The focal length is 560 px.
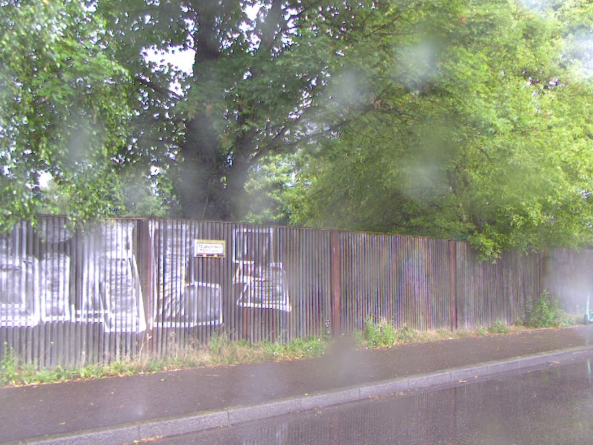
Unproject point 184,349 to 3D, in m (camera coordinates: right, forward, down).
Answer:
(-1.63, 7.89, 1.77)

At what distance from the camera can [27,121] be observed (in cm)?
582

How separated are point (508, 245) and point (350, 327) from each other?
21.7 ft

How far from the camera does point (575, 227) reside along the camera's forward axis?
1483 centimetres

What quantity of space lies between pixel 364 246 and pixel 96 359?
5.87 m

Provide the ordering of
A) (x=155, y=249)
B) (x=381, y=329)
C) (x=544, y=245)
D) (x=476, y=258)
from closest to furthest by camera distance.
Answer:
1. (x=155, y=249)
2. (x=381, y=329)
3. (x=476, y=258)
4. (x=544, y=245)

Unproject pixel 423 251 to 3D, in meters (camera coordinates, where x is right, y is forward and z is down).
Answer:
(2.68, 12.67, 0.63)

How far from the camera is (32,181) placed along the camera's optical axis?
651cm

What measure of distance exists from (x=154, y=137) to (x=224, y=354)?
5394mm

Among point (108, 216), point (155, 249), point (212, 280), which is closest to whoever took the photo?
point (108, 216)

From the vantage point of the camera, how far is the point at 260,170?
211 feet

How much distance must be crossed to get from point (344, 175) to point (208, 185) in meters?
4.43

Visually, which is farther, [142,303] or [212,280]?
[212,280]

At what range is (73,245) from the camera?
694 centimetres

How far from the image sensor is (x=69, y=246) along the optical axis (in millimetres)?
6909

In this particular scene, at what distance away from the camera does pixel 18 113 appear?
18.3 feet

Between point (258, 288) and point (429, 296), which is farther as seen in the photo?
point (429, 296)

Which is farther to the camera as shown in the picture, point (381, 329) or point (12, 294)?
point (381, 329)

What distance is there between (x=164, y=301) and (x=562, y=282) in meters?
13.5

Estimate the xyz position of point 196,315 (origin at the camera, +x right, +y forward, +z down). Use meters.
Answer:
(-1.50, 8.19, 1.34)

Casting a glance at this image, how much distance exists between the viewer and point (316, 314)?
10016 millimetres

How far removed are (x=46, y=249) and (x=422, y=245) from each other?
8.34m

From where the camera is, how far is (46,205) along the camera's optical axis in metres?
6.10
